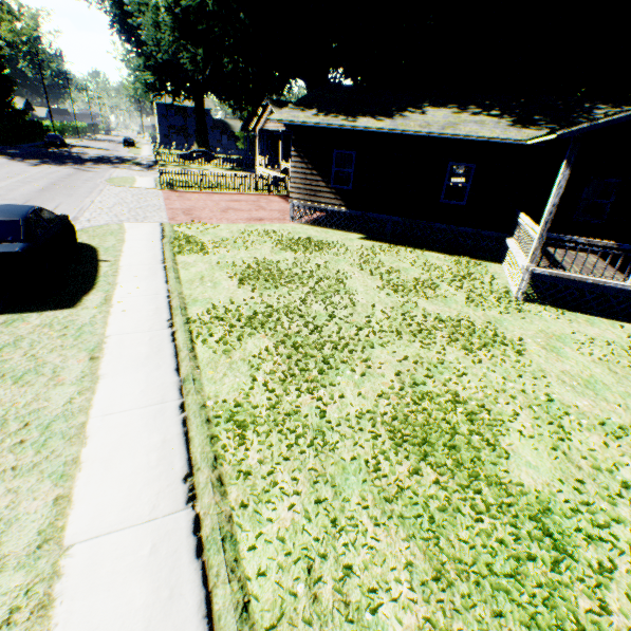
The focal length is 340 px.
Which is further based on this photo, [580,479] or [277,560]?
[580,479]

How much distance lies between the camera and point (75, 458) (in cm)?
409

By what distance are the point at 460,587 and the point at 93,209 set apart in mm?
18710

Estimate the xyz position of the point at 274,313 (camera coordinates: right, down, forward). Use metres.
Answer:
(-0.97, -0.05, 8.07)

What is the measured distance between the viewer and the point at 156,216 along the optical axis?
15.9 metres

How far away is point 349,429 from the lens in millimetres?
4954

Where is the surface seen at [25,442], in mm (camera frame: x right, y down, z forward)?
(-3529, 1546, 4235)

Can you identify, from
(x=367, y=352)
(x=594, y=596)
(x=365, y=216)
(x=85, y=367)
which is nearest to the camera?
(x=594, y=596)

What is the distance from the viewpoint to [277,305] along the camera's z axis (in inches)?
331

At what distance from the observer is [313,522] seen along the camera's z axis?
3709 millimetres

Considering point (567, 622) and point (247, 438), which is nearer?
point (567, 622)

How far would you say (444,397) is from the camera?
5760 mm

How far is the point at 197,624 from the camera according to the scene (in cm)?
281

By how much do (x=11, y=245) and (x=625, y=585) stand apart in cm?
1101

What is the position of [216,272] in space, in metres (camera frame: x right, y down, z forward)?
(-2.95, -1.30, 10.16)

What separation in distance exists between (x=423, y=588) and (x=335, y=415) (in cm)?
227

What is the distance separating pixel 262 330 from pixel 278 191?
832 inches

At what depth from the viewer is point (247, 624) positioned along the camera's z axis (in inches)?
113

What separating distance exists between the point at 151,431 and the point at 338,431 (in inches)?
99.2

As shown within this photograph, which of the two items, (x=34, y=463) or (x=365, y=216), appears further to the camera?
(x=365, y=216)

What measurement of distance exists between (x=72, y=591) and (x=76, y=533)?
534mm

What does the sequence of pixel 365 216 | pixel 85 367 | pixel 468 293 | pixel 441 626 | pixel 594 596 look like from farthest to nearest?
pixel 365 216 > pixel 468 293 > pixel 85 367 > pixel 594 596 > pixel 441 626

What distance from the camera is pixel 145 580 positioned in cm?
305
